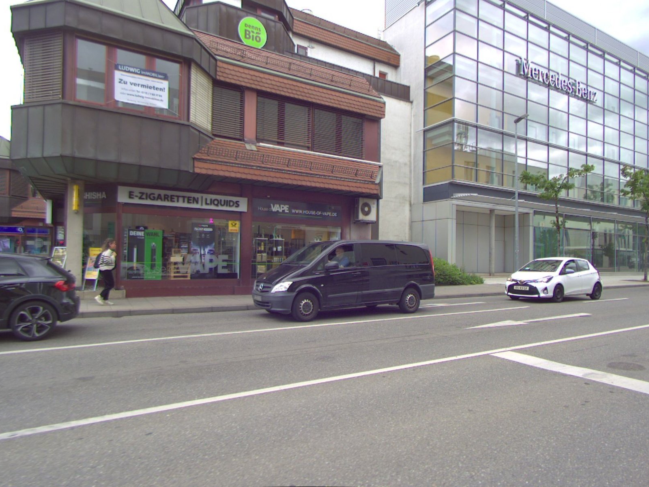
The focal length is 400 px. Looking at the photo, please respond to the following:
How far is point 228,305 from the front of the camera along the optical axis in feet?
35.5

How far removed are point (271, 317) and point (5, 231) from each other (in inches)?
1108

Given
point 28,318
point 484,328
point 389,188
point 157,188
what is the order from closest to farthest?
1. point 28,318
2. point 484,328
3. point 157,188
4. point 389,188

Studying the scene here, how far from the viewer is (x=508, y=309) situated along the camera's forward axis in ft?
36.5

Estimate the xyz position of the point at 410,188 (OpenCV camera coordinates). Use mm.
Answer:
(5455, -3385, 25716)

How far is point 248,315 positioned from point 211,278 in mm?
4260

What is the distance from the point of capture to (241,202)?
1354cm

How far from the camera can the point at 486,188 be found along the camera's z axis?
24944 millimetres

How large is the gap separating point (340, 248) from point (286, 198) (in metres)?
5.11

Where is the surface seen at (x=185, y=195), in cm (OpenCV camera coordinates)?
(-440, -144, 1248)

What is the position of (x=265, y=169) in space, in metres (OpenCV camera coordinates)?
(-1.94, -2.32, 12.98)

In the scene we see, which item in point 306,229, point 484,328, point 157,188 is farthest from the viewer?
point 306,229

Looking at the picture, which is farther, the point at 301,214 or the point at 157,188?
the point at 301,214

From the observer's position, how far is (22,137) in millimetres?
10077

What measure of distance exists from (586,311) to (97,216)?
62.4ft

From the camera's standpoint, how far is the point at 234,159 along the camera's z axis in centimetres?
1250

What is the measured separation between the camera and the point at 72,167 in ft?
33.5

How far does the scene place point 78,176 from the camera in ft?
36.4

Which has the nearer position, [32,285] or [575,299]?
[32,285]

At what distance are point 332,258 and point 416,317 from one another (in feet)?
7.78

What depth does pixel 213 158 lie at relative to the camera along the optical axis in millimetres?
12070

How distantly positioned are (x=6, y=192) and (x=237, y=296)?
24656 millimetres

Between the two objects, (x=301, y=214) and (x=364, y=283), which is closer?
(x=364, y=283)
